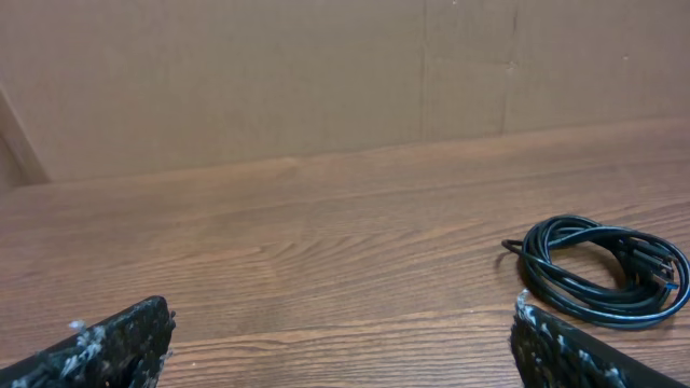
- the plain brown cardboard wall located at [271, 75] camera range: 55.8 centimetres
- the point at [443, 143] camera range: 61.0 centimetres
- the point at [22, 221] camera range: 50.9 centimetres
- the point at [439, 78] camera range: 57.6 centimetres
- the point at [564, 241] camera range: 33.1 centimetres
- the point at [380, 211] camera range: 44.5 centimetres
